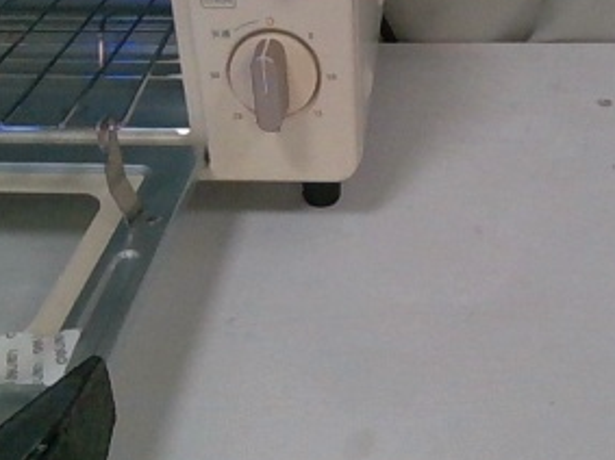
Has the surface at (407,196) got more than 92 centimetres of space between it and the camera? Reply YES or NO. NO
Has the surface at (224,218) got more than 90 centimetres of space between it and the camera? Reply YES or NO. NO
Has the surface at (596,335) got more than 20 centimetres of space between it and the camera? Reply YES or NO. YES
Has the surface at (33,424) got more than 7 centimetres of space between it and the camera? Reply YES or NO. YES
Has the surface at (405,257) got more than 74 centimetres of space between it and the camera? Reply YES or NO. NO
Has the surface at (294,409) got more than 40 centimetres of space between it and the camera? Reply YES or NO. NO
